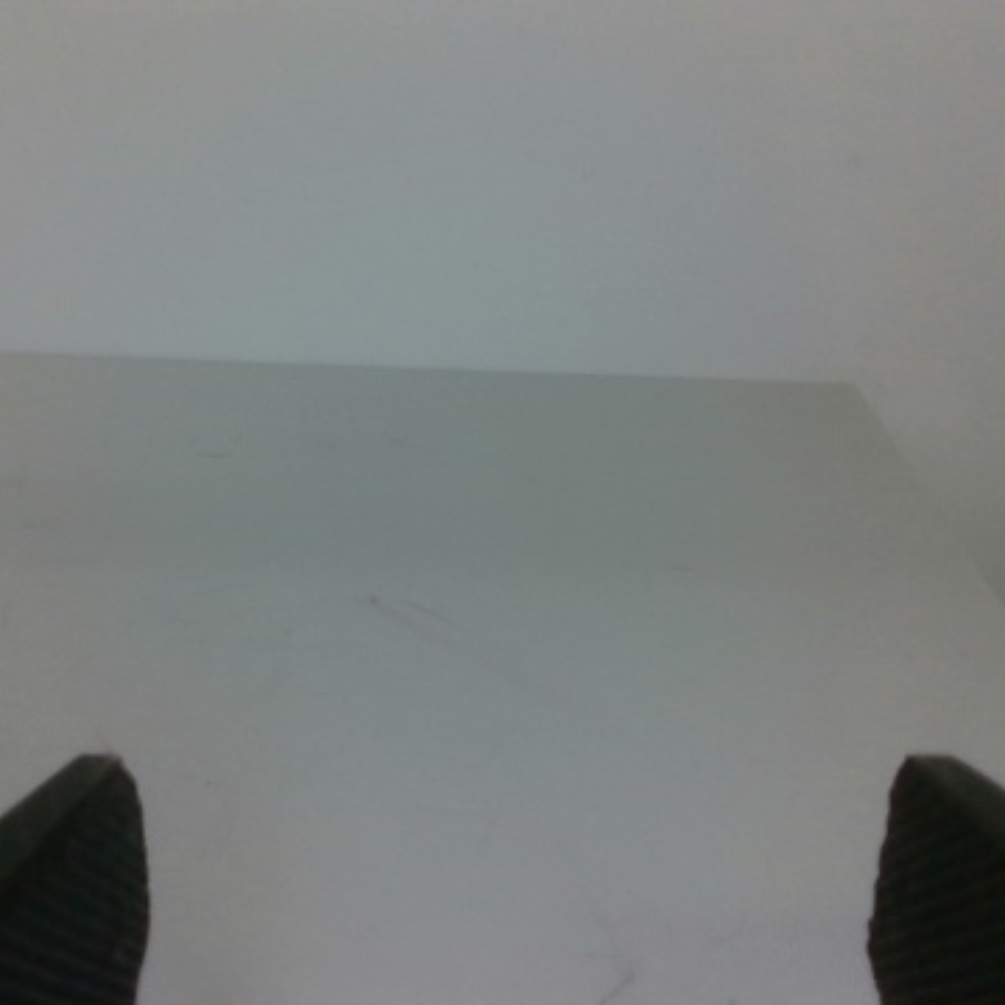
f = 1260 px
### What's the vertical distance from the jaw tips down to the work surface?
I'd estimate 5.9 inches.

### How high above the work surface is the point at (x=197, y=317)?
Its height is 1.1 inches.

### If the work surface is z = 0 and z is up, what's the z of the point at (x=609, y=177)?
Its height is 4.1 inches.

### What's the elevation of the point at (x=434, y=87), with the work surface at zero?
It's 5.6 inches up.

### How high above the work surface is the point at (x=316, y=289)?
Its height is 1.7 inches.

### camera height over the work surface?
It's 9.1 inches up.

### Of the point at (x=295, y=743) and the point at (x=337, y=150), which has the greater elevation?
The point at (x=337, y=150) is higher.

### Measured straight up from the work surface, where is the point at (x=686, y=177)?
Its height is 4.1 inches.

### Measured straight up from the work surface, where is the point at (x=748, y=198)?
It's 3.8 inches up.

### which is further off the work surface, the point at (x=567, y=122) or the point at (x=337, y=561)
It's the point at (x=567, y=122).

